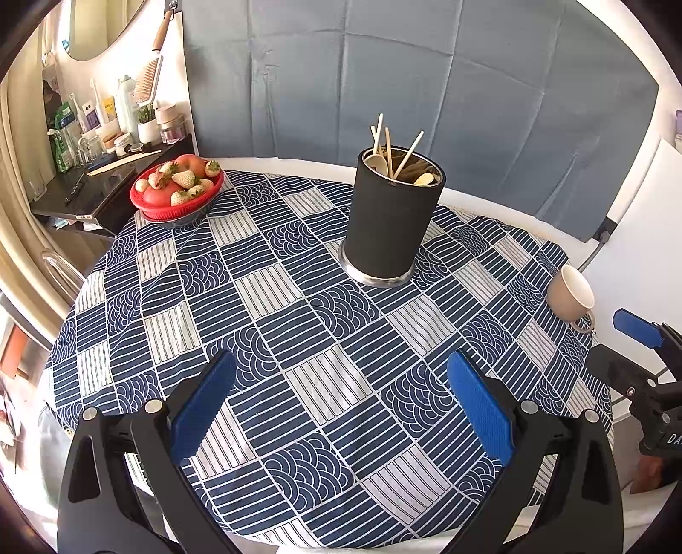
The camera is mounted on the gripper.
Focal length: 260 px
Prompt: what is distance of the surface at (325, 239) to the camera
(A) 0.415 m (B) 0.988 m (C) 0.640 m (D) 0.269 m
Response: A

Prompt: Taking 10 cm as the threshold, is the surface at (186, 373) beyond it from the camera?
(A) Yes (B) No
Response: A

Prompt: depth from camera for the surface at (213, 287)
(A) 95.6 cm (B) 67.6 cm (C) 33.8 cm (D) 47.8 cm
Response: C

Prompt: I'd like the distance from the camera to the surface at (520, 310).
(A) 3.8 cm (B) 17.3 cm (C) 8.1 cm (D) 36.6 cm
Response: D

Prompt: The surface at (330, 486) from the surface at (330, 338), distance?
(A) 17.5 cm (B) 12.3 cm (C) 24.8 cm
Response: A

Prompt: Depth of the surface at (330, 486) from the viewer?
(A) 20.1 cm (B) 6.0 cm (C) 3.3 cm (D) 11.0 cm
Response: A

